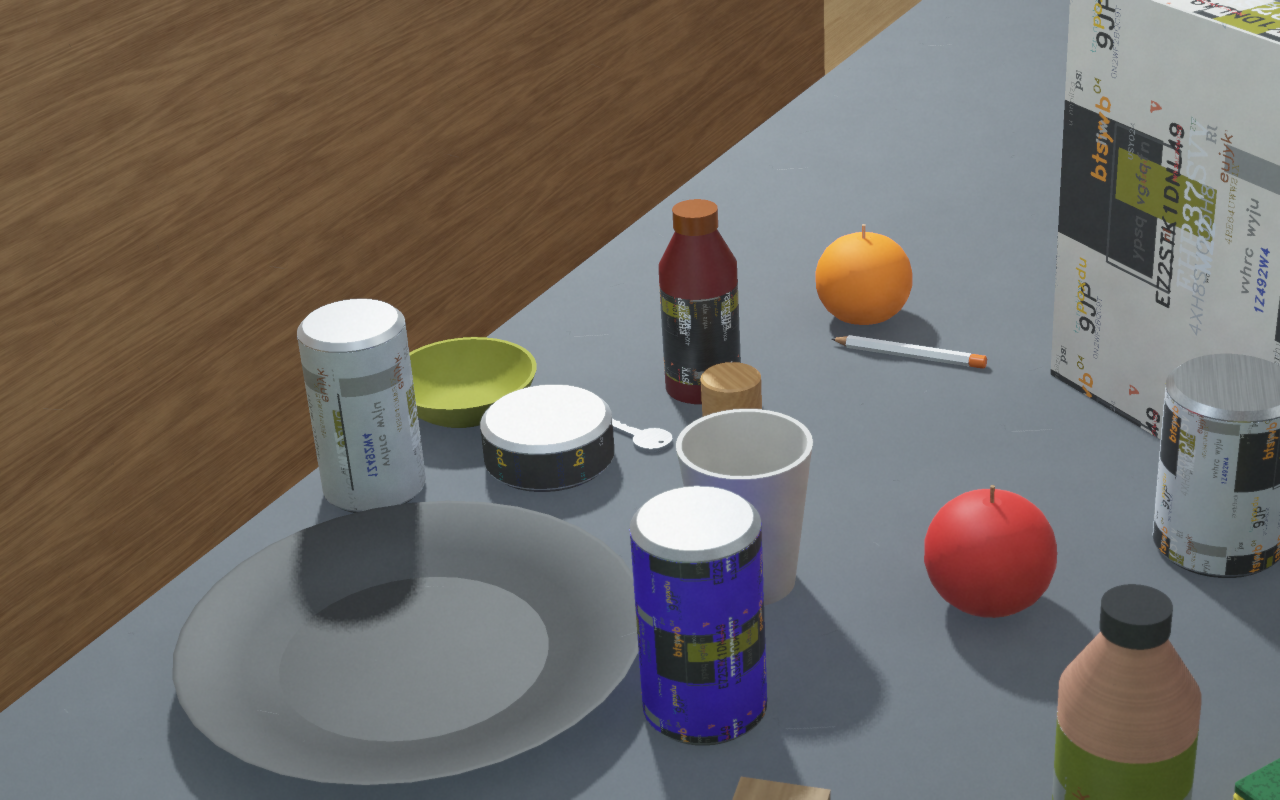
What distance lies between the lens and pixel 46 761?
1022 mm

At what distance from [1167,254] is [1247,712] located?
1.012 ft

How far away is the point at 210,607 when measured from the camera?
3.612ft

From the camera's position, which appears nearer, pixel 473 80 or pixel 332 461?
pixel 332 461

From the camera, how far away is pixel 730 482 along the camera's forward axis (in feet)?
3.45

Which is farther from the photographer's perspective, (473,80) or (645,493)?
(473,80)

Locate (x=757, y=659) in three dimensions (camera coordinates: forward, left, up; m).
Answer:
(0.988, -0.060, -0.133)

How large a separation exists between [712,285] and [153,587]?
2.091ft

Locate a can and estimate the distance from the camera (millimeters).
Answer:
(362, 404), 1173 millimeters

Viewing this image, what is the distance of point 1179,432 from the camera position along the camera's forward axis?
3.521ft

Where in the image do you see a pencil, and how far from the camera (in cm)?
[913, 351], 134.6 cm

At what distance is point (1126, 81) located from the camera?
3.824ft

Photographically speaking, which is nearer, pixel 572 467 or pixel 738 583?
pixel 738 583

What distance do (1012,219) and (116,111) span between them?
27.85 inches

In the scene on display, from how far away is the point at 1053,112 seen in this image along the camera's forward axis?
5.689 ft

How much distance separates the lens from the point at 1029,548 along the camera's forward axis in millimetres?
1046

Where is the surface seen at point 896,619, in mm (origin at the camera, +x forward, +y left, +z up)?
(1087, -144, -123)

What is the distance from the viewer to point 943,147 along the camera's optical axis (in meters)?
1.68

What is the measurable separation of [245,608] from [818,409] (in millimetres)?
410
